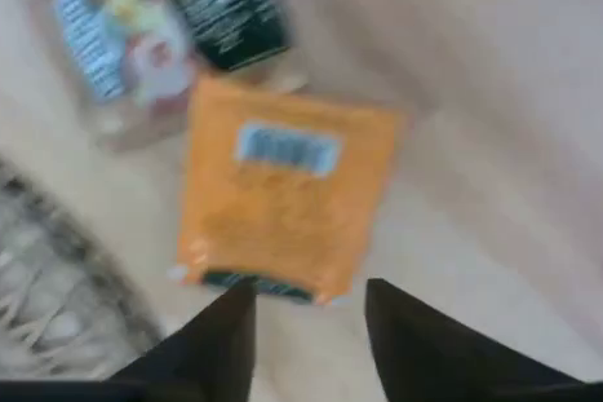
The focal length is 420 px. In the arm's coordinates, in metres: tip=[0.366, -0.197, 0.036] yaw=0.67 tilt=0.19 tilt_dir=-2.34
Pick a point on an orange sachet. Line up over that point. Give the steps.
Orange sachet: at (291, 158)
Where the gripper would land: (323, 230)
Offset right in the picture ~ -0.012 m
Offset up in the picture ~ 0.025 m
Picture right, in the arm's axes = (cos(yaw), sin(yaw)) = (cos(0.67), sin(0.67)) = (0.784, 0.621)
Picture up, in the arm's axes = (-sin(yaw), cos(yaw)) = (-0.621, 0.784)
Move = offset right * picture right + offset up * picture up = -0.012 * (0.784, 0.621) + 0.025 * (-0.621, 0.784) = (-0.025, 0.012) m
Target = tip + move = (0.366, -0.197) + (-0.025, 0.012) = (0.341, -0.185) m
Distance to move = sqrt((-0.025)**2 + 0.012**2) = 0.028 m
Lined up before the move (within 0.02 m)? 0.028 >= 0.02, so no
